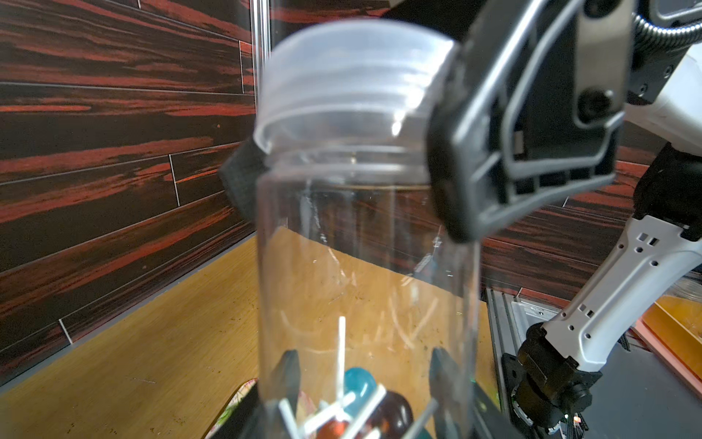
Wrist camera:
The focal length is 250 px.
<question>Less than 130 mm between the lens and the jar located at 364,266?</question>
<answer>Yes.</answer>
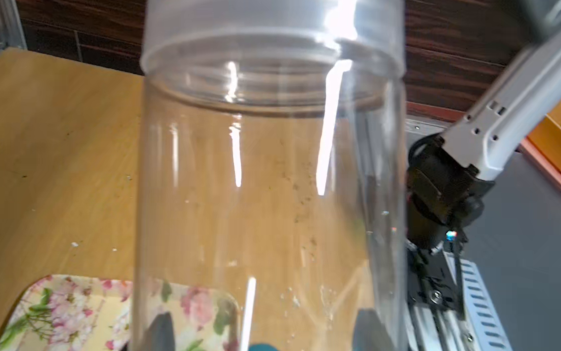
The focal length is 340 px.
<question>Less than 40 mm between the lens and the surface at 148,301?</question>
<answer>No.</answer>
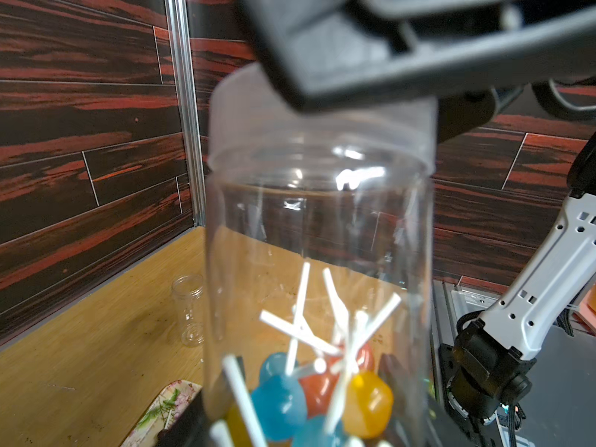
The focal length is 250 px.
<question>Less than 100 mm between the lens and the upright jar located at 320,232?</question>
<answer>Yes.</answer>
